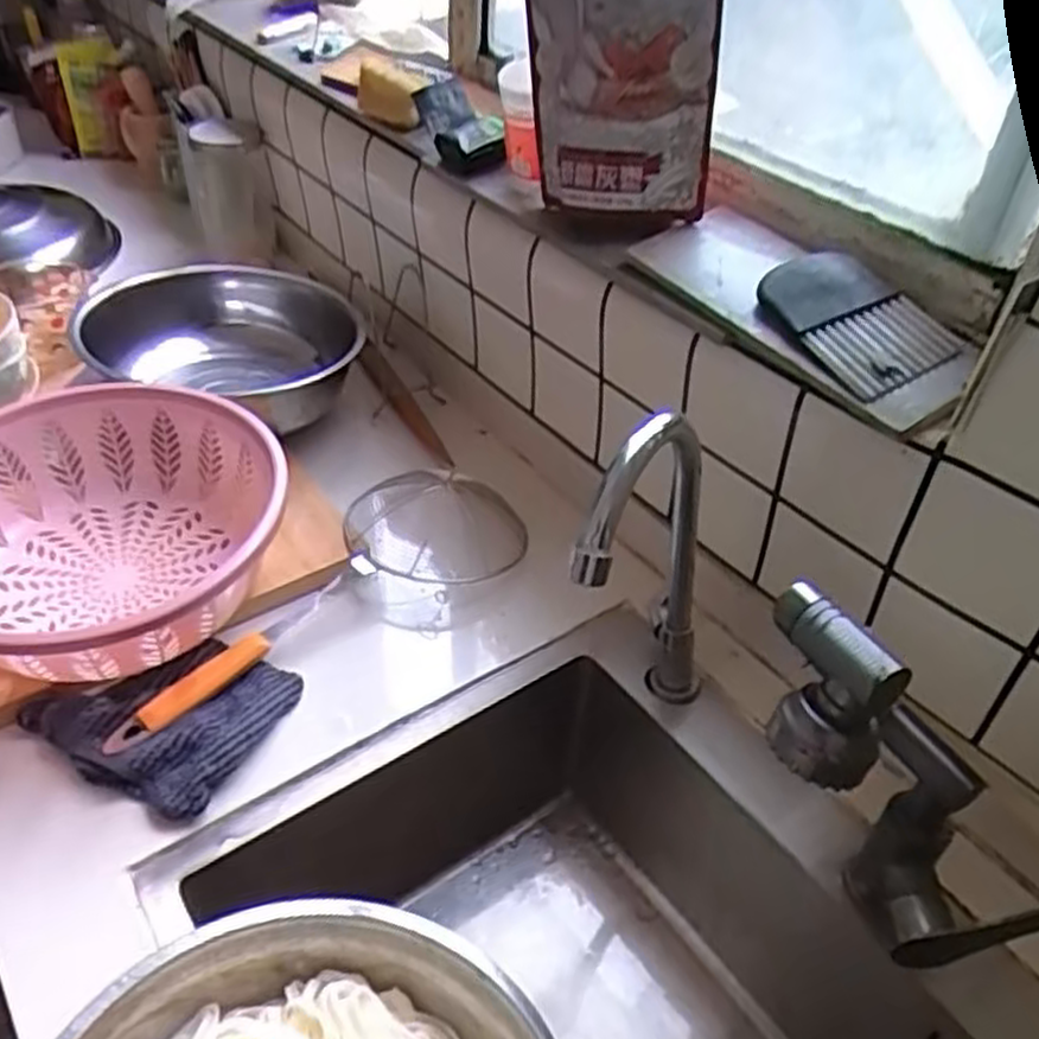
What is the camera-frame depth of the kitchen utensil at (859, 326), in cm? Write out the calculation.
Opposite edges: (776, 265), (920, 376)
Actual size parallel to the image plane ~ 12.7 cm
Size in the image = sqrt((920 - 776)**2 + (376 - 265)**2) = 182 px
Focal length ~ 910 px
Distance = focal length * actual size / size in the image = 910 * 12.7 / 182 = 63.5 cm
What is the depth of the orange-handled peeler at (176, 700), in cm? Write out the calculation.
Opposite edges: (103, 750), (268, 639)
Actual size parallel to the image plane ~ 15.2 cm
Size in the image = sqrt((268 - 103)**2 + (750 - 639)**2) = 199 px
Distance = focal length * actual size / size in the image = 910 * 15.2 / 199 = 69.5 cm
